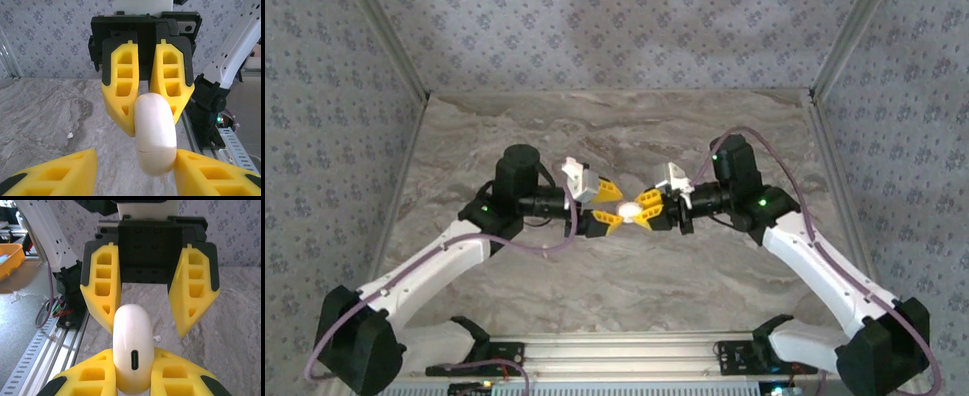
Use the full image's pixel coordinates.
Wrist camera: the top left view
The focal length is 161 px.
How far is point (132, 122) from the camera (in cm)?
10.0
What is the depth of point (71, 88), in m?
0.626
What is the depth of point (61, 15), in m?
0.611
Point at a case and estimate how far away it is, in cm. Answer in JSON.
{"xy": [155, 135], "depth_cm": 7.7}
